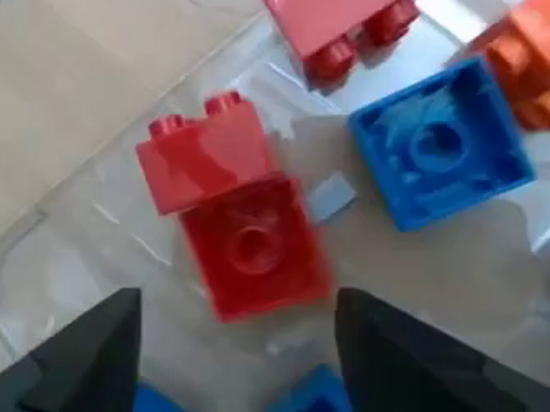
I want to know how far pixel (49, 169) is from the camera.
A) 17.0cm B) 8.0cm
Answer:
A
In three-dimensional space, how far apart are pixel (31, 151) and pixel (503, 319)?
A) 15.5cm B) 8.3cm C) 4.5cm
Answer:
A
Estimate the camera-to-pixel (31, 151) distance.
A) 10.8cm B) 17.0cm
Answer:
B
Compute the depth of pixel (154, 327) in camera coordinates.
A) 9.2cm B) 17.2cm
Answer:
B
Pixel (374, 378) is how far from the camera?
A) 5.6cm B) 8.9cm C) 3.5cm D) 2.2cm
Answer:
B
